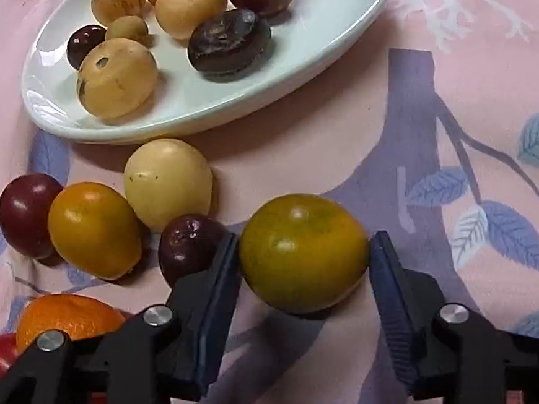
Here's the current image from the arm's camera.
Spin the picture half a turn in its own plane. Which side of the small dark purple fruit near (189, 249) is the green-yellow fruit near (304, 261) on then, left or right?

left

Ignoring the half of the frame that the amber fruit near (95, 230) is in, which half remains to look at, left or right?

right

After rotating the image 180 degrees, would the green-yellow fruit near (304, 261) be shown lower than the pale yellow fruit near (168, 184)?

no

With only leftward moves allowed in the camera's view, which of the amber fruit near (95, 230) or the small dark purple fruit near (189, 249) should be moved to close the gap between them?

the small dark purple fruit

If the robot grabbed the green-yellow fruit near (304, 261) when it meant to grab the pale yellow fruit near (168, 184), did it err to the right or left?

right

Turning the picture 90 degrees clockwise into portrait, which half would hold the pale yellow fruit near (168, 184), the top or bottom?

top

